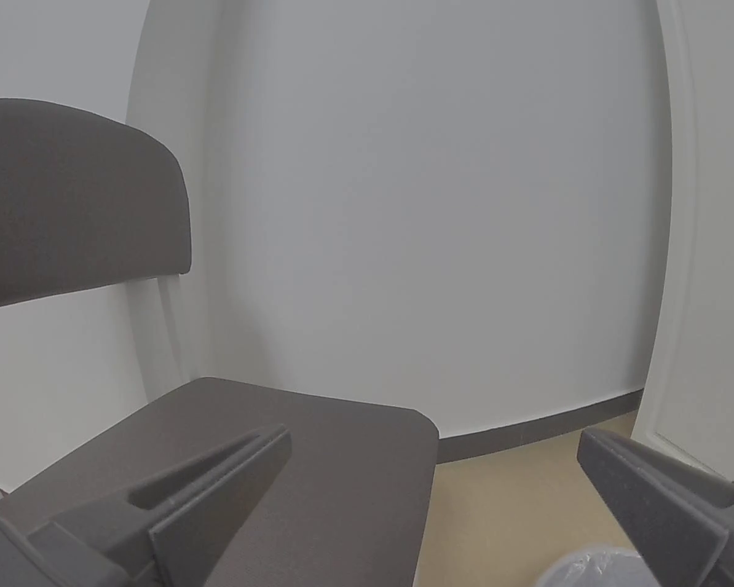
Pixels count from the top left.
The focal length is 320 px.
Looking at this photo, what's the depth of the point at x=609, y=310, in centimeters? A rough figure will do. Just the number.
77
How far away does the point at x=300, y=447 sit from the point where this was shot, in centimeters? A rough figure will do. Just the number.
32
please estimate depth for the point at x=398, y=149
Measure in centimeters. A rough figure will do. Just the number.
65
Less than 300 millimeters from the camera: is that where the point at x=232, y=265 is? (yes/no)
No.
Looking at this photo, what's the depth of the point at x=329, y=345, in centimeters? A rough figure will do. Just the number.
73
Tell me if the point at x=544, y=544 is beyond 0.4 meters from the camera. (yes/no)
Yes.
